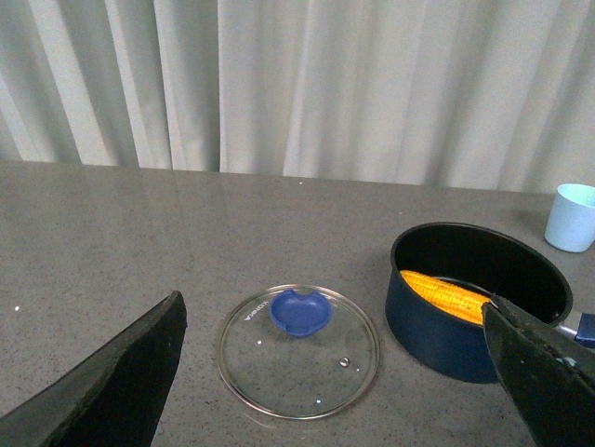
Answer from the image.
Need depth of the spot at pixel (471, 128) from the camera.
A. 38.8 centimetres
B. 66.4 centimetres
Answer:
B.
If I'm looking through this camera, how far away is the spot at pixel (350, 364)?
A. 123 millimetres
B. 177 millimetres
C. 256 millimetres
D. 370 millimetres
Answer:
D.
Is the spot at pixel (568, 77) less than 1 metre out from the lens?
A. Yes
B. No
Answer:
A.
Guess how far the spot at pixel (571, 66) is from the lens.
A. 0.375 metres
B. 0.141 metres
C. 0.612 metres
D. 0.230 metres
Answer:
C.
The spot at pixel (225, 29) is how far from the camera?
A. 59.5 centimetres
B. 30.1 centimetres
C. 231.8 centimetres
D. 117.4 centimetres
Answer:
A.
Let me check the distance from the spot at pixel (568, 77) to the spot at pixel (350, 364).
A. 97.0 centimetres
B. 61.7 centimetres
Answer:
B.
